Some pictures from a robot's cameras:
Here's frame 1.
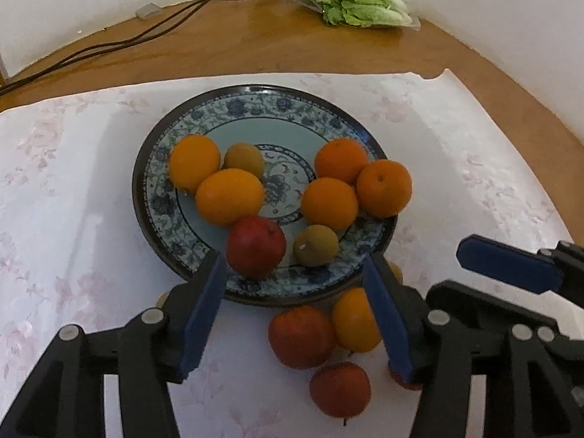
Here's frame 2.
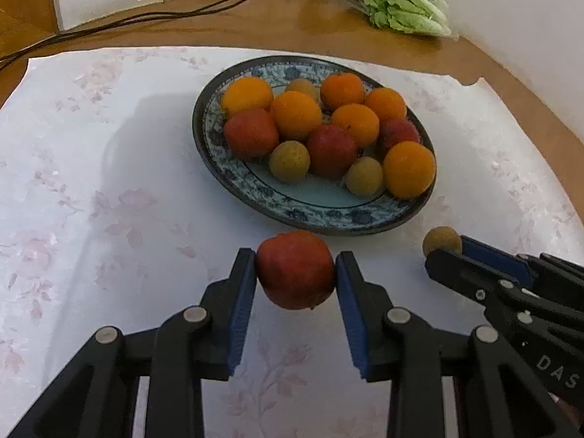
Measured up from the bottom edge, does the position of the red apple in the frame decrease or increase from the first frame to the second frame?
increase

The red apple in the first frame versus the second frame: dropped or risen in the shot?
dropped

